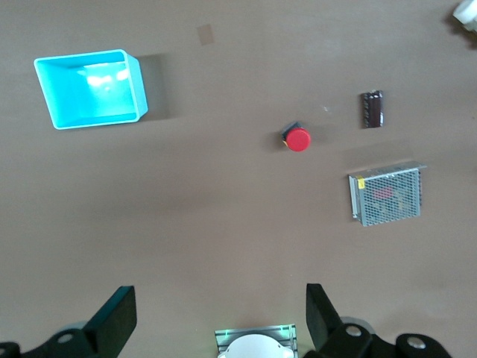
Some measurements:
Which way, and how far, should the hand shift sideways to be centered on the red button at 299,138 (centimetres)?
About 10.3 cm right.
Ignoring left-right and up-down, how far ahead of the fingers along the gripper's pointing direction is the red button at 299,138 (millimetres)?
Approx. 310 mm.
